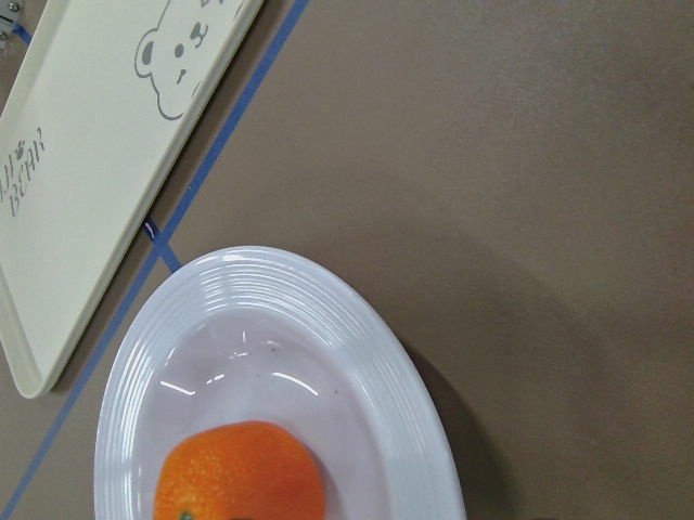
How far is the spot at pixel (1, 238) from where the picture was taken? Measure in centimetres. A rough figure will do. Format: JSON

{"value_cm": 48}

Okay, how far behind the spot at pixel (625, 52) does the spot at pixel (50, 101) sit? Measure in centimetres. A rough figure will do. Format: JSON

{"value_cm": 27}

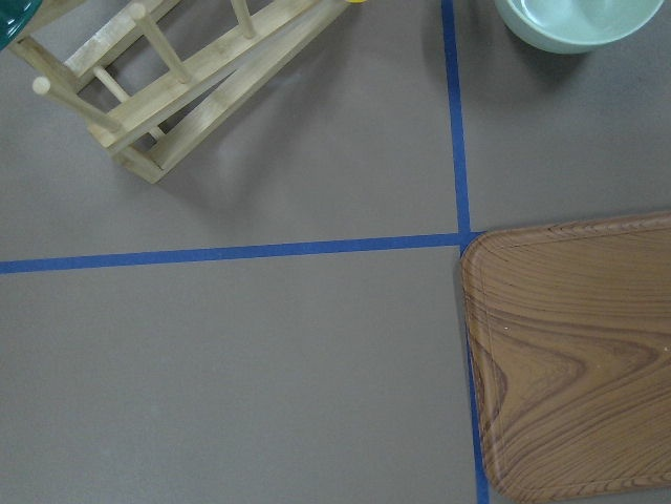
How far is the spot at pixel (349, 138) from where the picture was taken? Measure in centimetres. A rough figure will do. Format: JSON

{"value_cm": 41}

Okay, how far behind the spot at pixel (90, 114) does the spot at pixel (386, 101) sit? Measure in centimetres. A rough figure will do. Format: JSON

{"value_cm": 13}

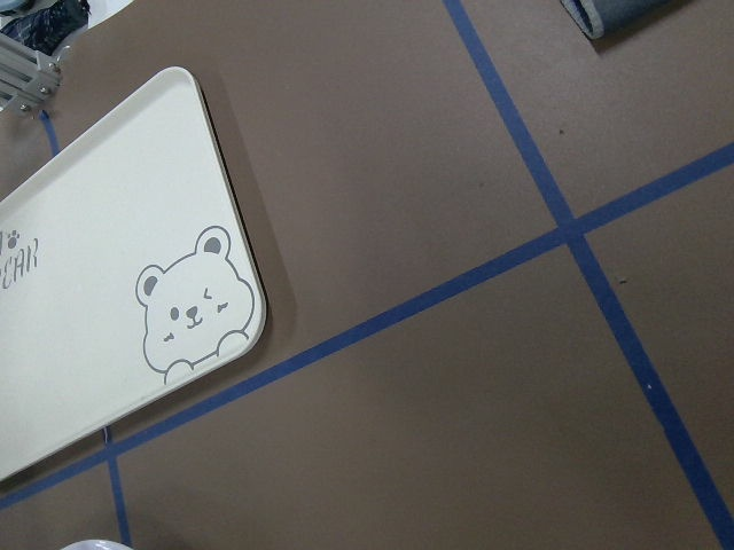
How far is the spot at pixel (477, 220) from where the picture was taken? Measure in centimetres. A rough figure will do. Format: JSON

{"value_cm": 33}

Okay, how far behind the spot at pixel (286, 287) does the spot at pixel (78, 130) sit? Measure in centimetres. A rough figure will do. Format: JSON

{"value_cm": 14}

